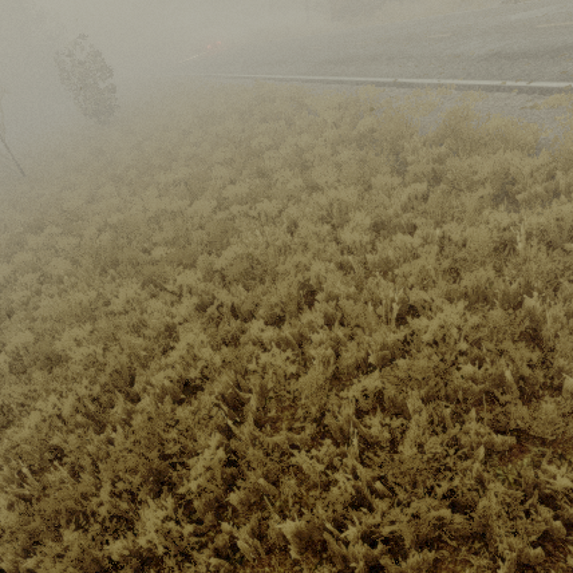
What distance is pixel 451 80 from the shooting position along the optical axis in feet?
42.1

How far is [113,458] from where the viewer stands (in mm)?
4318

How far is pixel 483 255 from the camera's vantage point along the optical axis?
5652mm

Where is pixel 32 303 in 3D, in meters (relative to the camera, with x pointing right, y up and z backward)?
(-5.41, -0.36, -8.58)

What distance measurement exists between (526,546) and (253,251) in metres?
5.87

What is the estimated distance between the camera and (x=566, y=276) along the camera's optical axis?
18.5 ft

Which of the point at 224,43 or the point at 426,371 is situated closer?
the point at 426,371

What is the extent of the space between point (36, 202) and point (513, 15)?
17803 millimetres

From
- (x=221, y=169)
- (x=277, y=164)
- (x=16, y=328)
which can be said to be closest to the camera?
(x=16, y=328)

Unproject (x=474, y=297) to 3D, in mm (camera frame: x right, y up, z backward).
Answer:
(2210, -183, -5439)

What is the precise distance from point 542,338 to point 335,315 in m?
2.29

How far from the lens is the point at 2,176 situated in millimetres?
24643

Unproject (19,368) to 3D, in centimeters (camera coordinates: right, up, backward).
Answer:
(-477, -146, -702)

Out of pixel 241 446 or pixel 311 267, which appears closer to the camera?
pixel 241 446

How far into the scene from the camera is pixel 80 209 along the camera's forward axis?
40.5ft

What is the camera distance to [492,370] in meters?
4.25

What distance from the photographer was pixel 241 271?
6985 millimetres

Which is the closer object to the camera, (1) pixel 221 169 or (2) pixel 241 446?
(2) pixel 241 446

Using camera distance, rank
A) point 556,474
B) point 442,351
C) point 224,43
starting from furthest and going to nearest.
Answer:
point 224,43, point 442,351, point 556,474

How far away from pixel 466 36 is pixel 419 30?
4.70 m

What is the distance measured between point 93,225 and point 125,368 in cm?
734

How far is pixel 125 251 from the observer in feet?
28.3

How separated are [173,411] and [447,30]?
1856cm
